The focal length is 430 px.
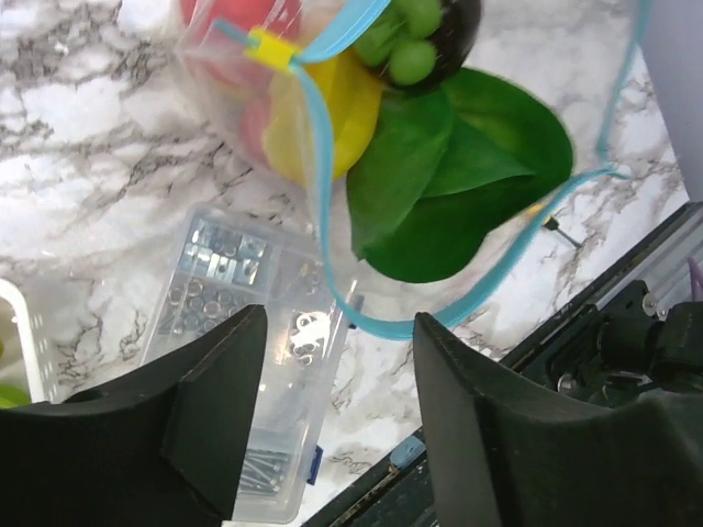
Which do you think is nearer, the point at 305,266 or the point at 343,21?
the point at 343,21

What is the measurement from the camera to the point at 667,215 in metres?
0.589

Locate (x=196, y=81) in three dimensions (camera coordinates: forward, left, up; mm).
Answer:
(324, 120, 142)

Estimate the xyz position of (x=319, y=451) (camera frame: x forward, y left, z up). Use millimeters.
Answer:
(316, 26, -135)

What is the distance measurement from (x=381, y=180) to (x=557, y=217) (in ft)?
1.195

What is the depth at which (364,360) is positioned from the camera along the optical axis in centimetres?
38.0

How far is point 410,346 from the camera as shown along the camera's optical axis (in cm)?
40.1

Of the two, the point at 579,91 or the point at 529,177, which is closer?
the point at 529,177

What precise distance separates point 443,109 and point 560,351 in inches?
14.54

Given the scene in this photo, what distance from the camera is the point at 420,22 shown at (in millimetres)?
182

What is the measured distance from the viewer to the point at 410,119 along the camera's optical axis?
0.211 metres

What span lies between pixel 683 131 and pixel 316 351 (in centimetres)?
61.3

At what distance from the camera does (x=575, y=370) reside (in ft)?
1.588

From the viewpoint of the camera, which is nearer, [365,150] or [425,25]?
[425,25]

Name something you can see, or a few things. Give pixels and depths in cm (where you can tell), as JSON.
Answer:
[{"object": "light blue zipper", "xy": [323, 203]}, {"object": "yellow fruit", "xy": [353, 115], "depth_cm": 21.7}]

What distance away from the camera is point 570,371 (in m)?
0.482

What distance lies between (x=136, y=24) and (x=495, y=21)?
35.7cm

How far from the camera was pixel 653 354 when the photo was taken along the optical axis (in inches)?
17.23
